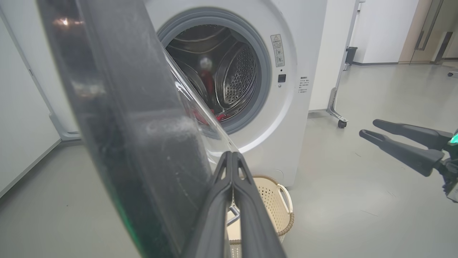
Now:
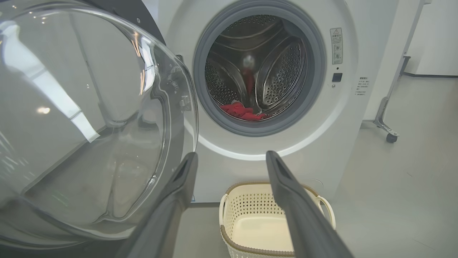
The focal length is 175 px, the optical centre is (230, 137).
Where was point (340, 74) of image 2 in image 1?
[284, 75]
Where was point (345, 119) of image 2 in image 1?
[293, 114]
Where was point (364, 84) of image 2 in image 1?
[305, 83]
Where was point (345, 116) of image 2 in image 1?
[293, 112]
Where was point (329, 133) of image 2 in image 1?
[281, 127]
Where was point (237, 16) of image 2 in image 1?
[184, 26]
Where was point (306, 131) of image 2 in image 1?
[261, 127]
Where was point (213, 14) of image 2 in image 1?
[160, 25]
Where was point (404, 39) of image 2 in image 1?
[346, 35]
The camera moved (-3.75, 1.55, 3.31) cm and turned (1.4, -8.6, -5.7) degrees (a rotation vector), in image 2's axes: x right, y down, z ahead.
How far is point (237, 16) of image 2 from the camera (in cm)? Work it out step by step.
Same point in image 1: (184, 26)
Lens distortion: small
Without the rotation = (184, 26) rotated by (-1.4, 8.6, 5.7) degrees = (222, 32)
Parallax in y = 32 − 16 = 16 px
Pixels from centre = 32 − 137 = -105 px
Depth = (focal length × move down − pixels from centre × move ahead) / parallax = (175 × 1.55 − (-105) × 3.31) / 16 = (271.25 − (-347.55)) / 16 = 618.8 / 16 = 38.7 cm
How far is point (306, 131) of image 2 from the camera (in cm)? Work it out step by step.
Same point in image 1: (261, 127)
Lens distortion: small
Without the rotation = (261, 127) rotated by (-1.4, 8.6, 5.7) degrees = (290, 136)
Parallax in x = 290 − 306 = -16 px
Pixels from centre = 290 − 230 = 60 px
Depth = (focal length × move right − pixels from centre × move ahead) / parallax = (175 × (-3.75) − 60 × 3.31) / (-16) = (-656.25 − 198.6) / (-16) = -854.85 / (-16) = 53.4 cm
